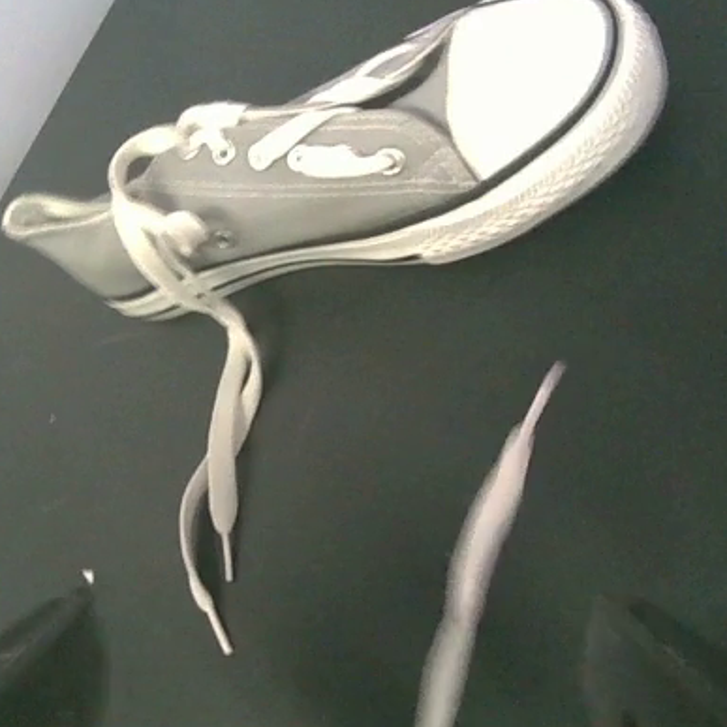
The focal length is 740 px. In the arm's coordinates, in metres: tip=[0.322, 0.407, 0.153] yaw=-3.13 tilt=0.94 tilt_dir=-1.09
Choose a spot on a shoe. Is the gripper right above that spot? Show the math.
Shoe: pixel (448, 145)
Spot straight below the gripper: (609, 639)
Gap right in the image ≈ -0.019 m
Gap up in the image ≈ 0.144 m
Image right, in the arm's axes = (cos(yaw), sin(yaw)) = (cos(-3.13), sin(-3.13)) = (-1.000, -0.012)
Image up, in the arm's axes = (-sin(yaw), cos(yaw)) = (0.012, -1.000)
Move = gap right * image right + gap up * image up = -0.019 * (-1.000, -0.012) + 0.144 * (0.012, -1.000) = (0.021, -0.144) m
New position = tip + move = (0.322, 0.407) + (0.021, -0.144) = (0.343, 0.263) m
Length of the move = sqrt(0.021^2 + (-0.144)^2) = 0.146 m
Lined up (within 0.02 m)? 0.146 >= 0.02, so no
